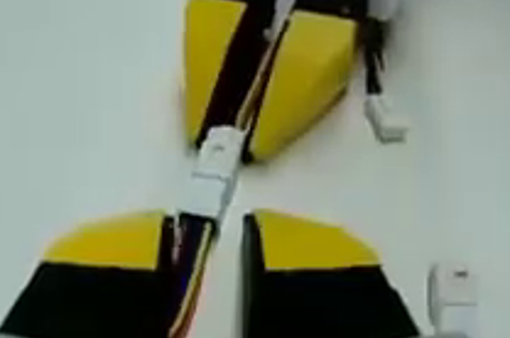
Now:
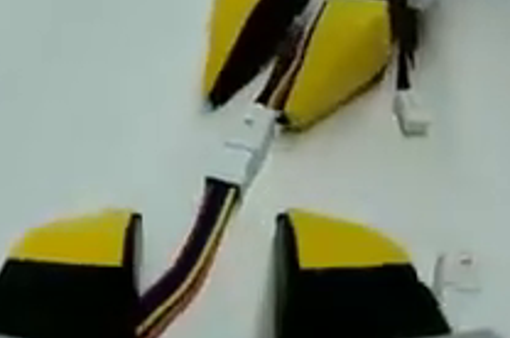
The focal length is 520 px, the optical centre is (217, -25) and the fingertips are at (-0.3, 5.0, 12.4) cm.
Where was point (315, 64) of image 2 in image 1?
[284, 80]
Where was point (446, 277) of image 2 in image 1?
[441, 292]
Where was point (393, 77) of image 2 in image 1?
[362, 80]
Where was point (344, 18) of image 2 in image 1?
[313, 39]
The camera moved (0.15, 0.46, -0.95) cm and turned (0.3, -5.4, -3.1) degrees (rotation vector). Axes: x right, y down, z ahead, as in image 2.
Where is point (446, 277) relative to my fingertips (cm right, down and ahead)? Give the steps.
Match in image 1: (441, 292)
Lens distortion: too large to triangulate
Estimated depth ≈ 10.8 cm
Right of the camera ≈ 5.9 cm
Down from the camera ≈ 7.8 cm
From the fingertips = (right, down, depth) − fingertips = (5.9, 7.8, 10.8) − (-0.3, 5.0, 12.4) = (6.2, 2.8, -1.6) cm
Between the fingers? no
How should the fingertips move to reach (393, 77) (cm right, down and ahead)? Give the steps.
Match in image 1: (362, 80)
Lens distortion: significant, but it mostly cancels in the depth
Corrected for the turn = (362, 80) rotated by (-0.3, 5.4, 3.1) degrees = (410, 95)
Parallax in y = 95 − 77 = 18 px
Pixels from centre = 95 − (-25) = 120 px
Depth = (focal length × move down − pixels from centre × move ahead) ÷ parallax = (520 × 0.46 − 120 × (-0.95)) ÷ 18 = (239.2 − (-114)) ÷ 18 = 353.2 ÷ 18 = 19.6 cm
Right of the camera ≈ 7.0 cm
Down from the camera ≈ 4.0 cm
From the fingertips = (right, down, depth) − fingertips = (7.0, 4.0, 19.6) − (-0.3, 5.0, 12.4) = (7.3, -1.0, 7.2) cm
Between the fingers? no
